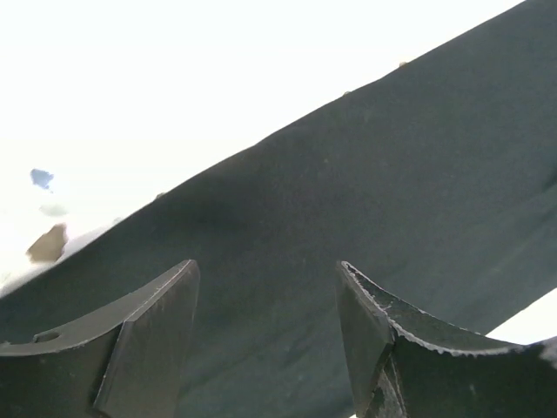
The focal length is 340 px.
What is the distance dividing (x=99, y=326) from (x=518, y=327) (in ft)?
1.15

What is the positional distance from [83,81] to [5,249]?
98mm

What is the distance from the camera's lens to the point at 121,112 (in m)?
0.17

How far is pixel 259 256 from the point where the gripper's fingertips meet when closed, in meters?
0.07

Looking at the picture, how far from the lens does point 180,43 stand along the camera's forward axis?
0.17 meters

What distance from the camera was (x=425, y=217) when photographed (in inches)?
9.39

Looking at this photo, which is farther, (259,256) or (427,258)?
(427,258)

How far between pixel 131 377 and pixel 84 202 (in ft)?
0.42

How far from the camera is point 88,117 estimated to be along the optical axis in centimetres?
16.8

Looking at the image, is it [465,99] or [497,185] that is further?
[497,185]

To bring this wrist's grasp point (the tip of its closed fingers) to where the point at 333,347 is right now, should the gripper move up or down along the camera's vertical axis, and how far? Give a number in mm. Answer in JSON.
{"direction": "down", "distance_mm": 79}

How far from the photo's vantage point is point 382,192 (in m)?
0.22

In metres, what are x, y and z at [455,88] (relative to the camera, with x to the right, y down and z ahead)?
(0.108, -0.078, 0.212)

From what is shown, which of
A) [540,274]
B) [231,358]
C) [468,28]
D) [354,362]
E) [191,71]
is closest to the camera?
[354,362]

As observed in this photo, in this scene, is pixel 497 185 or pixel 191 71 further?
pixel 497 185

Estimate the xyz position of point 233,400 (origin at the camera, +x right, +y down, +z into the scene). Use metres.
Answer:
(-0.037, 0.139, 0.249)

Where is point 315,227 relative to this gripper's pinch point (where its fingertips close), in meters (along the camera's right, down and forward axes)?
(0.028, -0.014, 0.071)

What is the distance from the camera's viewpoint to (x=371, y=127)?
0.21 metres

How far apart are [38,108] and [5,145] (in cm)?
2.5

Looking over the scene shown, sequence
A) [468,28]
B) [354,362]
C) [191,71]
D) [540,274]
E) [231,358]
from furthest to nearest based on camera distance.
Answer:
[540,274] > [231,358] > [468,28] > [191,71] > [354,362]

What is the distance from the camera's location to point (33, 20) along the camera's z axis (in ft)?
0.49

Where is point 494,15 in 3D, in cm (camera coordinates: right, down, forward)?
(12.8, -11.9, 20.3)

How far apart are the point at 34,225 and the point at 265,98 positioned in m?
0.14

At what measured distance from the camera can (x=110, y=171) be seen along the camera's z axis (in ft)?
0.59

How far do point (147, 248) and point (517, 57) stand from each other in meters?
0.26

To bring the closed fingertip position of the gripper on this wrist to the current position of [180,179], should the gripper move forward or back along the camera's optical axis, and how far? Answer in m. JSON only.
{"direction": "forward", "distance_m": 0.040}

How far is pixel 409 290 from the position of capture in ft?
0.84
